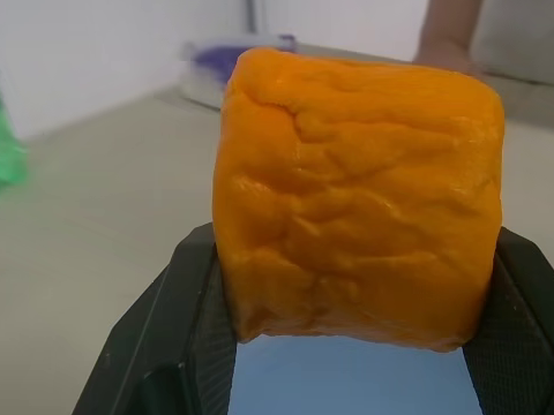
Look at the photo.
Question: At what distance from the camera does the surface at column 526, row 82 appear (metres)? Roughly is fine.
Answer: 0.58 metres.

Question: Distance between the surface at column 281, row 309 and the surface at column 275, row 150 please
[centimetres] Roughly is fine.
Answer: 3 centimetres.

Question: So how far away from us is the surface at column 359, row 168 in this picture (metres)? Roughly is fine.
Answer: 0.07 metres.

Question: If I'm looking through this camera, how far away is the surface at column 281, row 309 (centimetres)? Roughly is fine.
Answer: 8 centimetres.

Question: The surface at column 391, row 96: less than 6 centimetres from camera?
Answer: No.

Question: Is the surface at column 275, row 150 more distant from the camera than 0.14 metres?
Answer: No.

